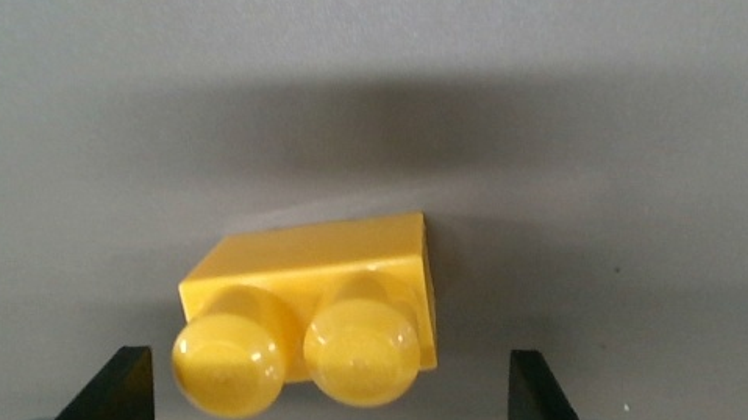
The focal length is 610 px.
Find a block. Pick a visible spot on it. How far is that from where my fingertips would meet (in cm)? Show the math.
Where the fingertips would meet: pixel (333, 363), depth ≈ 16.4 cm
Block: pixel (324, 303), depth ≈ 15.3 cm
Ahead = object depth − fingertip depth = 15.3 − 16.4 = -1.1 cm
Right of the fingertips ≈ -0.2 cm
Down from the fingertips ≈ -1.9 cm
Total distance = √(ahead² + right² + down²) = √((-1.1)² + (-0.2)² + (-1.9)²) = 2.2 cm
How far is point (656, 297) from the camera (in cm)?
18.5
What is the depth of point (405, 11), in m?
0.174
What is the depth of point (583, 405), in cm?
19.3
